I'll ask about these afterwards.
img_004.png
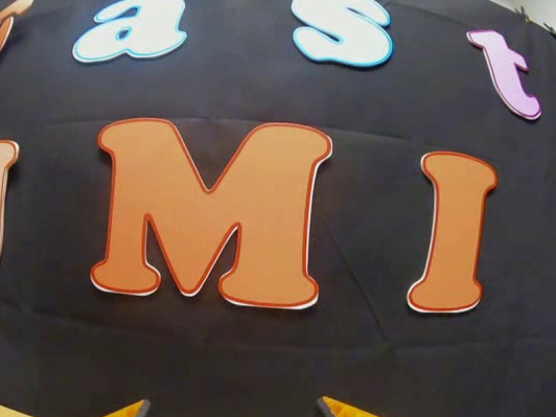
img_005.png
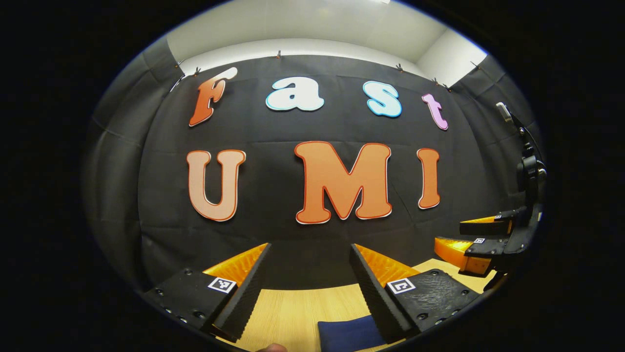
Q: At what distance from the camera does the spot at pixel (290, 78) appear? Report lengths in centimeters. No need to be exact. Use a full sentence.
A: The depth of the spot at pixel (290, 78) is 56cm.
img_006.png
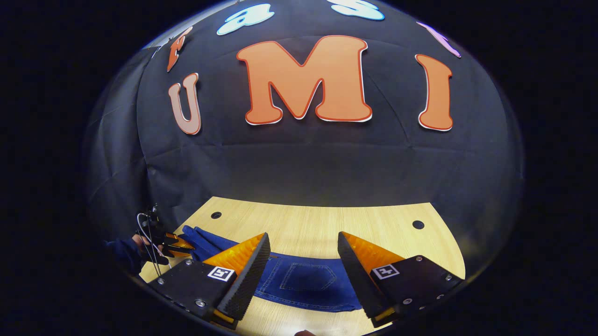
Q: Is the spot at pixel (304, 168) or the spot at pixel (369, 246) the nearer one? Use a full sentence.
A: Of the spot at pixel (304, 168) and the spot at pixel (369, 246), the camera is closer to the spot at pixel (369, 246).
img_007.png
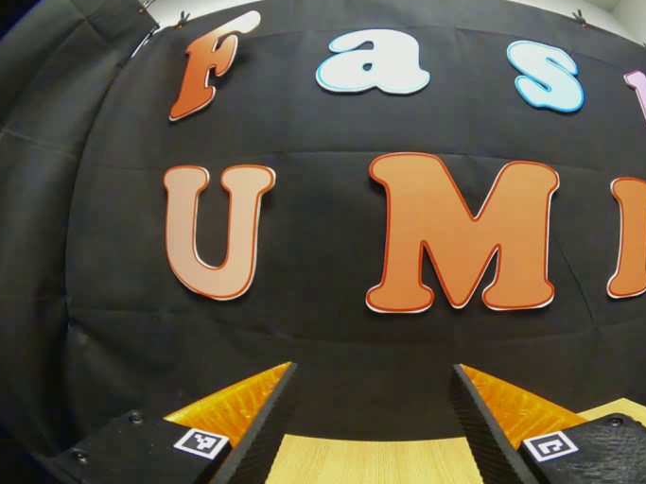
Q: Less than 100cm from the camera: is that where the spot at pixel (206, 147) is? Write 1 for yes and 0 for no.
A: 1
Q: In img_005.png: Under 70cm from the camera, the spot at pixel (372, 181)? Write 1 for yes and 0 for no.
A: 1
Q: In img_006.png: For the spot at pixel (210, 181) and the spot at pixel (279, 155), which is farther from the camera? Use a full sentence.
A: Of the two, the spot at pixel (210, 181) and the spot at pixel (279, 155), the farther is the spot at pixel (210, 181).
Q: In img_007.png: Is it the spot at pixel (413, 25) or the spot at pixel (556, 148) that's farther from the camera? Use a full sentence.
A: Looking at the spot at pixel (413, 25) and the spot at pixel (556, 148), the one further back is the spot at pixel (413, 25).
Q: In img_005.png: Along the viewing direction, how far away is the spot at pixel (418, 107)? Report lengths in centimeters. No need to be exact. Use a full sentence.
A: From the lens, the spot at pixel (418, 107) is about 59cm away.
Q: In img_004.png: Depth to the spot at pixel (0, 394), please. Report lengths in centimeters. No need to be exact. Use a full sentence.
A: Relative to the camera, the spot at pixel (0, 394) sits at a depth of 46cm.
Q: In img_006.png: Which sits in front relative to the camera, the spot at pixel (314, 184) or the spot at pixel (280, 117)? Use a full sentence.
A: Of the spot at pixel (314, 184) and the spot at pixel (280, 117), the shallower in depth is the spot at pixel (280, 117).
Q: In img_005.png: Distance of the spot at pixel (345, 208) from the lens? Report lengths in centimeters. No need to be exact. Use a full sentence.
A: Measured from the camera, the spot at pixel (345, 208) is 52cm away.
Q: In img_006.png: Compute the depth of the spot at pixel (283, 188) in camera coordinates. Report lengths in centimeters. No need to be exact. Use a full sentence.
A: In camera coordinates, the spot at pixel (283, 188) has a depth of 59cm.
